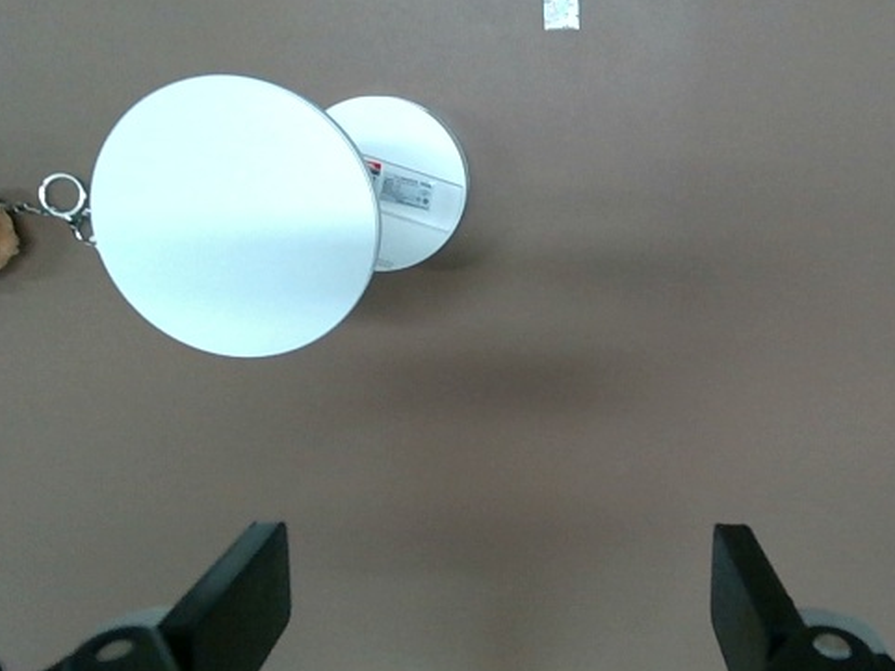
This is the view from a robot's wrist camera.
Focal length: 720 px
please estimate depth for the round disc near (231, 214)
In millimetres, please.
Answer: Close to 292 millimetres.
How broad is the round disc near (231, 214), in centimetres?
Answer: Maybe 11.4 centimetres.
